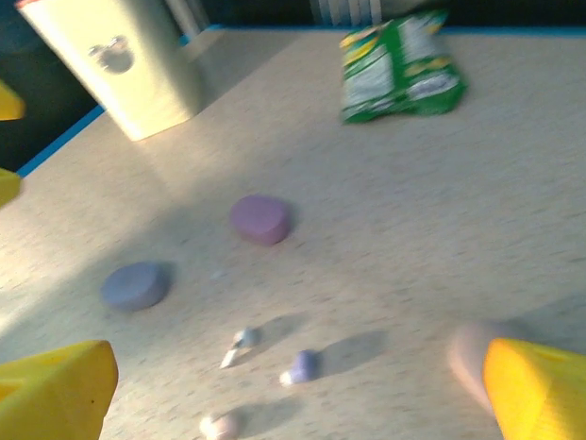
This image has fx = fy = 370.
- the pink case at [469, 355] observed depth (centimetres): 21.5
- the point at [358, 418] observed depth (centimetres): 23.4
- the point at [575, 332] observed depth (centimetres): 22.7
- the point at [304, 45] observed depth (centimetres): 57.7
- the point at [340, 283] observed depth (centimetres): 29.8
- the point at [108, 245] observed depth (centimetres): 41.8
